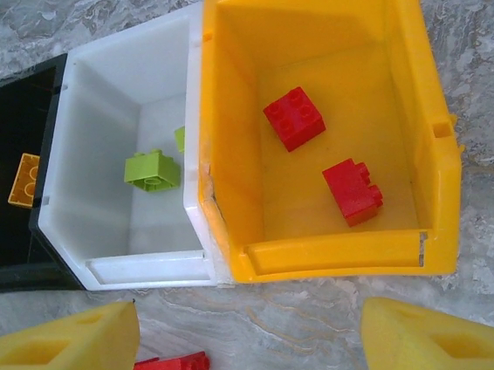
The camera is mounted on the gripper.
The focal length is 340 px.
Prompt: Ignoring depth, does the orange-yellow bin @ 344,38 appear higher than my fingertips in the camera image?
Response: Yes.

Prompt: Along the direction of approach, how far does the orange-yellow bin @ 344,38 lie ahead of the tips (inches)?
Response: Still 7.9 inches.

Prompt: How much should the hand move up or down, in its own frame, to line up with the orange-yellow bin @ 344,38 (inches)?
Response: It's 2.5 inches up in the gripper's frame.

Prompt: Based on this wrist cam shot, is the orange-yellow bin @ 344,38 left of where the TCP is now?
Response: No.

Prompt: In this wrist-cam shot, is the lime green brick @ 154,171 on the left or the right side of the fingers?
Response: Pretty sure it's left.

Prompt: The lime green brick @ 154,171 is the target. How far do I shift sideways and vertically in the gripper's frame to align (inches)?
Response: It's 2.7 inches left and 1.0 inches down in the gripper's frame.

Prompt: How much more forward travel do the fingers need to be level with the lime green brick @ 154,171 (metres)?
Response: 0.167 metres.

